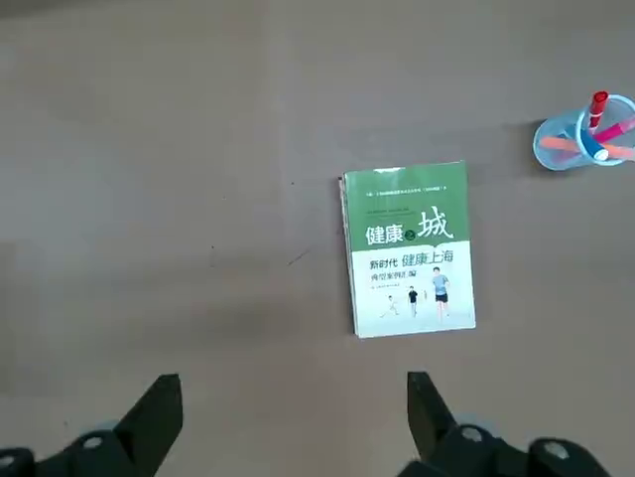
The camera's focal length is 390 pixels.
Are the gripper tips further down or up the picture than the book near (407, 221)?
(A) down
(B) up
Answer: A
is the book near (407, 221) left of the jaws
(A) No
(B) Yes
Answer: A
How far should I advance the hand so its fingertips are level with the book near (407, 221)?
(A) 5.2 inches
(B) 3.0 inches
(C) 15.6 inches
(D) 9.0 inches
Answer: C
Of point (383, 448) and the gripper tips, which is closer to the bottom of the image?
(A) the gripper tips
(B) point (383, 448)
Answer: B
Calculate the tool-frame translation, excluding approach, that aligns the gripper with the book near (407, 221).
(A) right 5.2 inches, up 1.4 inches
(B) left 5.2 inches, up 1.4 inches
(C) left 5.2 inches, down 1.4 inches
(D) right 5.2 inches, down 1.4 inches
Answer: A
